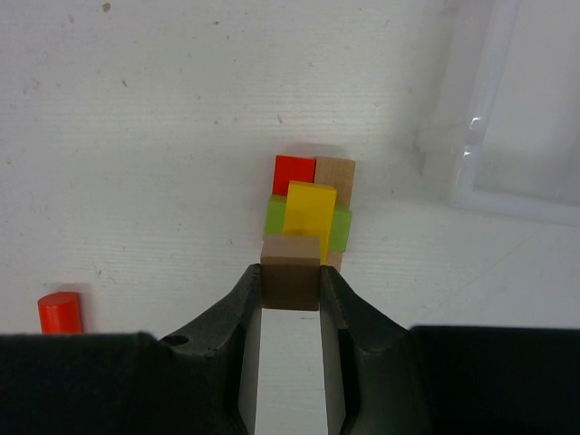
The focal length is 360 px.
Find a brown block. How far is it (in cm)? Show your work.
Location: (291, 257)
Opposite edges: (289, 309), (291, 235)
Size in pixels = √((291 - 289)² + (309 - 235)²) = 74 px
Real size ≈ 3.2 cm
Distance from the camera = focal length × real size / size in pixels = 360 × 3.2 / 74 = 15.6 cm
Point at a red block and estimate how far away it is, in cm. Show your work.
Location: (291, 168)
Opposite edges: (273, 174), (314, 178)
Size in pixels = √((314 - 273)² + (178 - 174)²) = 41 px
Real size ≈ 2.6 cm
Distance from the camera = focal length × real size / size in pixels = 360 × 2.6 / 41 = 22.8 cm
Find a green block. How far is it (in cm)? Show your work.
Location: (343, 215)
Opposite edges: (336, 251), (344, 207)
Size in pixels = √((344 - 336)² + (251 - 207)²) = 45 px
Real size ≈ 2.7 cm
Distance from the camera = focal length × real size / size in pixels = 360 × 2.7 / 45 = 21.6 cm
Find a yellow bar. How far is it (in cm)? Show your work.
Location: (311, 201)
Opposite edges: (284, 218), (331, 225)
Size in pixels = √((331 - 284)² + (225 - 218)²) = 48 px
Real size ≈ 2.5 cm
Distance from the camera = focal length × real size / size in pixels = 360 × 2.5 / 48 = 18.8 cm
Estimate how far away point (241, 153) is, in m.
0.247
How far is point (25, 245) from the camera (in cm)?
26.1
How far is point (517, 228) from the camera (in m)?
0.258
